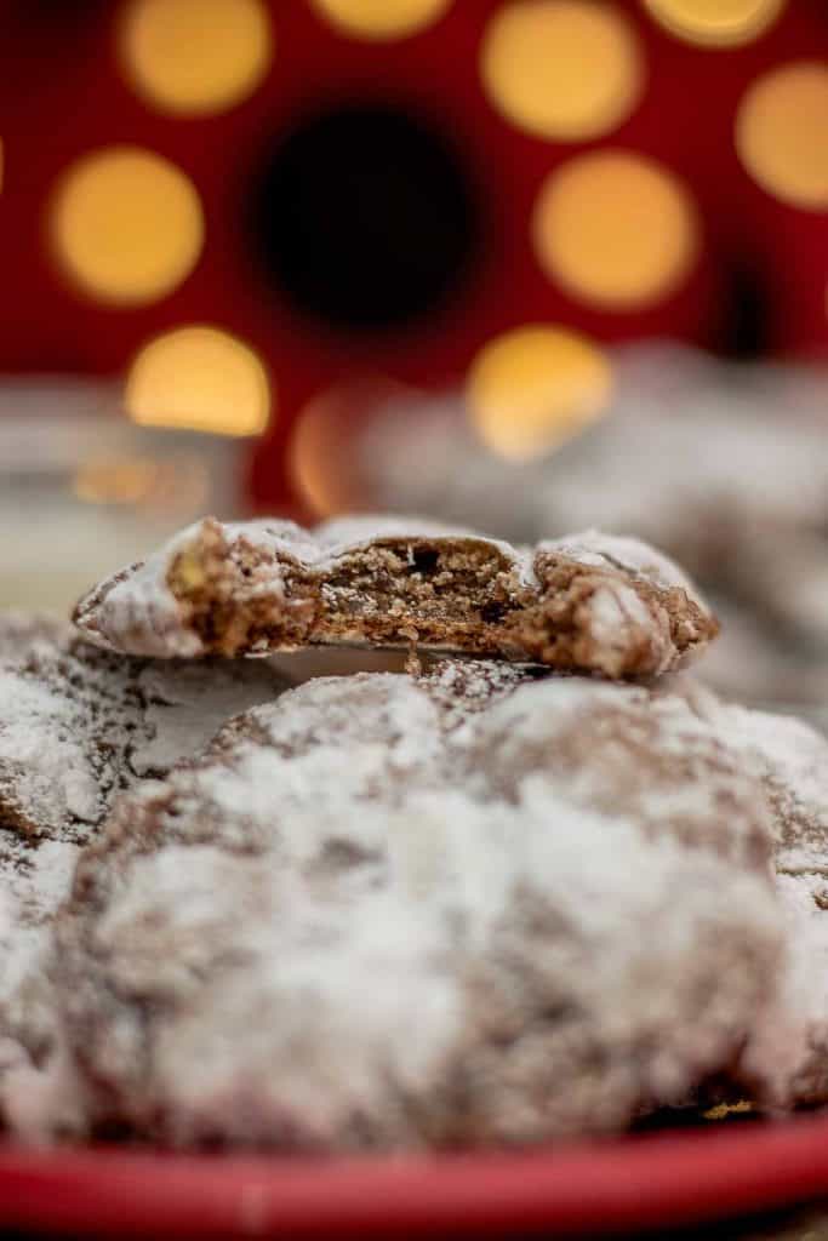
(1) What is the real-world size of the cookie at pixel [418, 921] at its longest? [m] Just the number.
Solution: 0.062
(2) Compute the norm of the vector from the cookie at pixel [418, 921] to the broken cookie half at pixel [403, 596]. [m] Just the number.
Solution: 0.040
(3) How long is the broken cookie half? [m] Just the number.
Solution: 0.060
